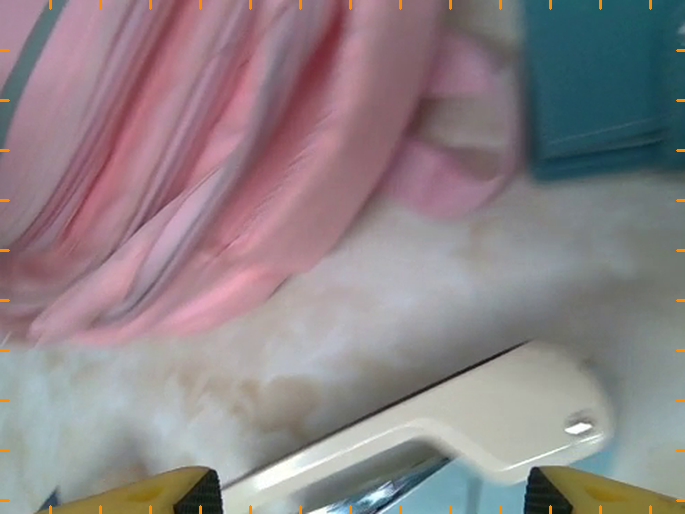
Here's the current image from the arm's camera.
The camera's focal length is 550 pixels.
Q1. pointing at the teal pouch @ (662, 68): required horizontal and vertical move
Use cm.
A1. right 9.1, up 6.1

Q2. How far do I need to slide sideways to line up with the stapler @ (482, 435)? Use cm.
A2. right 3.2

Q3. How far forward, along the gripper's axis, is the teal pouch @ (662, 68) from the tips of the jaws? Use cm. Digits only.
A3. 11.2

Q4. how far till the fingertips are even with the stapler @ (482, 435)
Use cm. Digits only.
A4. 5.4

